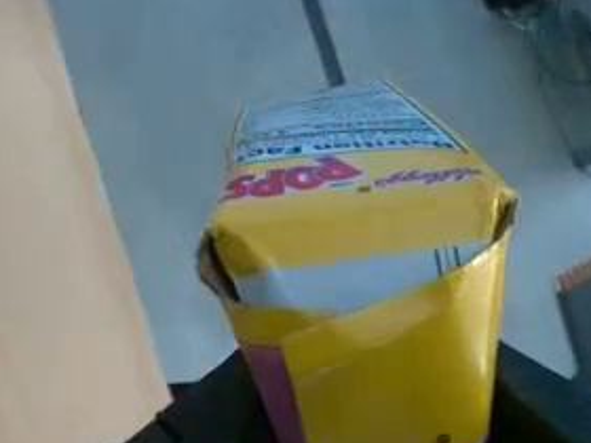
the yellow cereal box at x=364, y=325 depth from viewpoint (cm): 6.9
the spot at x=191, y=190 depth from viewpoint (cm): 156.3
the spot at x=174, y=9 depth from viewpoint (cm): 166.1
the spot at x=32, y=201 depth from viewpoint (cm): 32.1
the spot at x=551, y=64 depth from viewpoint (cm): 277.5
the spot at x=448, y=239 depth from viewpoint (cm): 7.1
